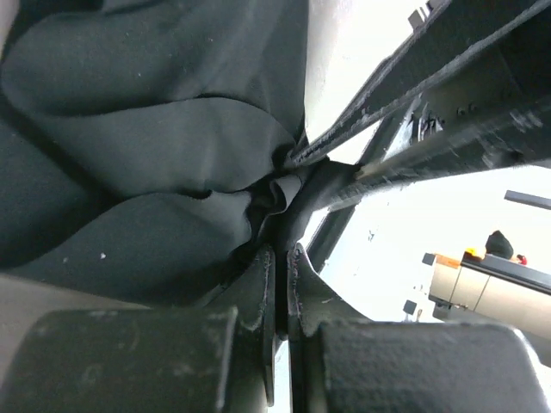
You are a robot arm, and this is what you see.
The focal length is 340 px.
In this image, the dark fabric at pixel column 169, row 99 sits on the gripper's left.
